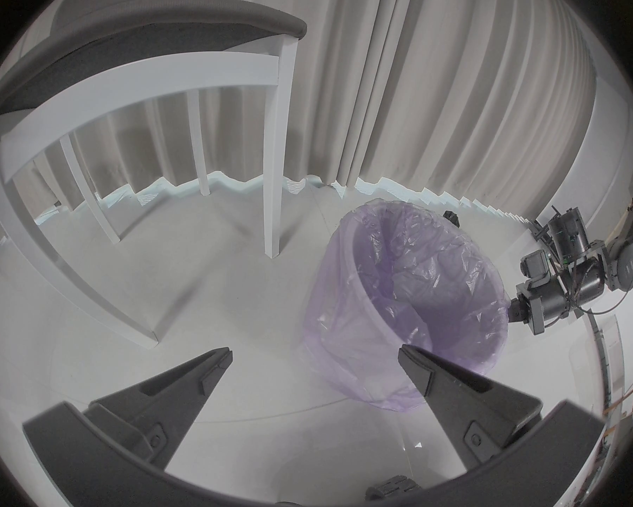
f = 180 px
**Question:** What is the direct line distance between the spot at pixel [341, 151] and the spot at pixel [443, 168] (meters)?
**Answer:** About 0.583 meters apart.

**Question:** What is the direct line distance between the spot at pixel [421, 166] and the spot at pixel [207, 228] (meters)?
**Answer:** About 0.907 meters apart.

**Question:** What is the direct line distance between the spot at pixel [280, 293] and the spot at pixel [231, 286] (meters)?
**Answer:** About 0.110 meters apart.

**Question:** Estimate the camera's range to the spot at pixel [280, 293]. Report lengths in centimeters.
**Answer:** That's 38.3 centimeters.

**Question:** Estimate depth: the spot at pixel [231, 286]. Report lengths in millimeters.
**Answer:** Its depth is about 370 millimeters.

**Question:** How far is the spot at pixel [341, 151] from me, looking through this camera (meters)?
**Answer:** I'd say 0.601 meters.

